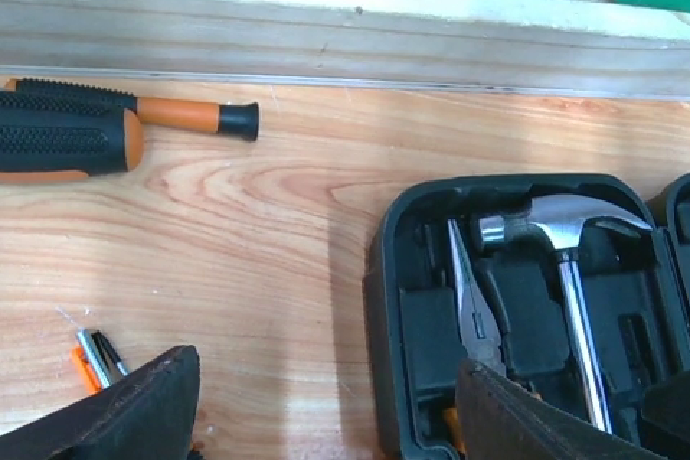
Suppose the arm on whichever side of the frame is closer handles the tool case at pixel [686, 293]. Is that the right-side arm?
yes

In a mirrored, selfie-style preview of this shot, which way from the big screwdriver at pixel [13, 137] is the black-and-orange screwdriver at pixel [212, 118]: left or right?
left

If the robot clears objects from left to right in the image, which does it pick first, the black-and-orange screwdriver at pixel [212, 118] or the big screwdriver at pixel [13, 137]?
the big screwdriver

